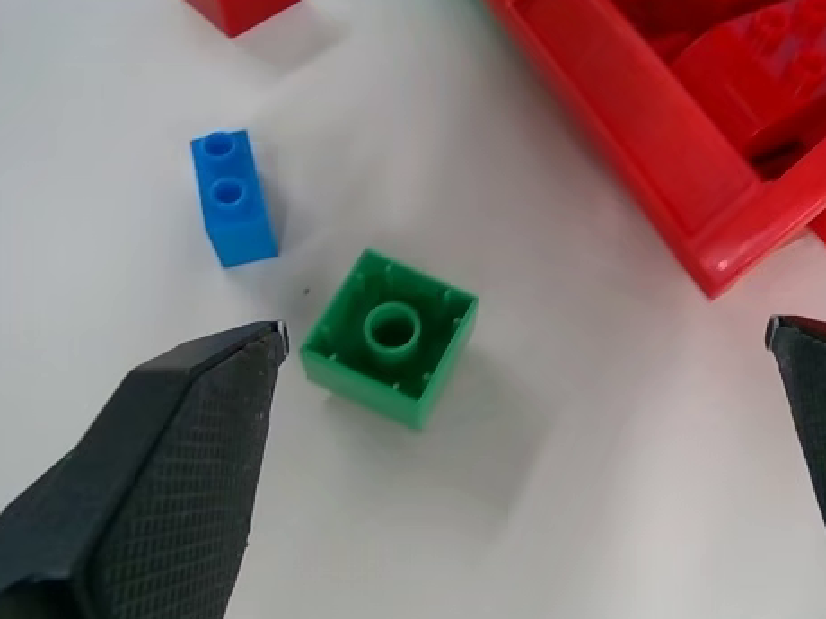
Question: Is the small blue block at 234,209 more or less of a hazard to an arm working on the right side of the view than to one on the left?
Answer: less

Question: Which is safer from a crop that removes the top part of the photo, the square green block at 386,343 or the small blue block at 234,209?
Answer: the square green block

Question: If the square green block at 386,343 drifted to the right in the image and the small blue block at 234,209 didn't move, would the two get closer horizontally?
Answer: no

